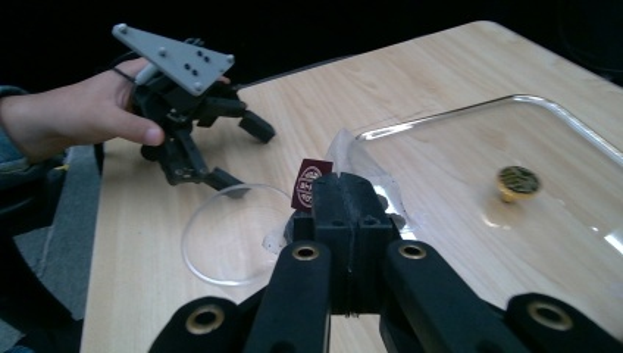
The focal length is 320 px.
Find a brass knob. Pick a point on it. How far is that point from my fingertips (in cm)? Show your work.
Where the fingertips would meet: pixel (336, 195), depth ~ 11.2 cm
Brass knob: pixel (517, 181), depth ~ 26.5 cm
Ahead = object depth - fingertip depth = 26.5 - 11.2 = 15.3 cm
Right of the fingertips ~ 16.4 cm
Down from the fingertips ~ -0.2 cm
Straight-line distance = sqrt(ahead**2 + right**2 + down**2) = sqrt(15.3**2 + 16.4**2 + (-0.2)**2) = 22.4 cm
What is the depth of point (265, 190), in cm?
32.6
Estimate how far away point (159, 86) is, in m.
0.271
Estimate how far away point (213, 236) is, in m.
0.296
